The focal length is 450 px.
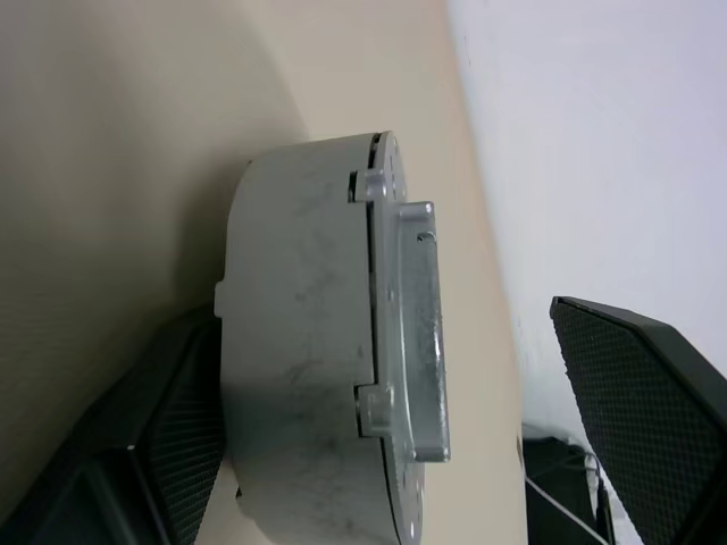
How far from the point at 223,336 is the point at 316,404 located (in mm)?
19

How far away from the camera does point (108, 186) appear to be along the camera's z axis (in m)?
0.076

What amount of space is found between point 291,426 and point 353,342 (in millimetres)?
18

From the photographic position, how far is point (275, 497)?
7.8 cm

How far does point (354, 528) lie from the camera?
0.076 m

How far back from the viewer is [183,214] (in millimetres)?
90

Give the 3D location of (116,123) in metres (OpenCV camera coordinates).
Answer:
(-0.043, -0.027, 0.078)

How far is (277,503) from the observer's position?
0.078 metres

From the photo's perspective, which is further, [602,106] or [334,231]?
[602,106]

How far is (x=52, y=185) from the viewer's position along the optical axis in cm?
6.7

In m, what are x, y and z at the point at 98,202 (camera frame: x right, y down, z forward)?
(-0.044, -0.012, 0.074)

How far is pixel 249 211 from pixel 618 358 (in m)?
0.069

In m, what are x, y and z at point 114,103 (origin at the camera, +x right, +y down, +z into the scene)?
(-0.044, -0.030, 0.078)

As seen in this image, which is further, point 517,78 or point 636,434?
point 517,78

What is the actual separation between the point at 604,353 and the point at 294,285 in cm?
5.7

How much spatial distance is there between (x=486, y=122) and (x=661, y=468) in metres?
0.488

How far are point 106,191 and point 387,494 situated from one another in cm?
6.9

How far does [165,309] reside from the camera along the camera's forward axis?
85mm

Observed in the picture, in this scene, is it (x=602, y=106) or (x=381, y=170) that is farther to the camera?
(x=602, y=106)

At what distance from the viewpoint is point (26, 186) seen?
0.065 m

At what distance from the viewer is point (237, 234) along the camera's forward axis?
79 millimetres
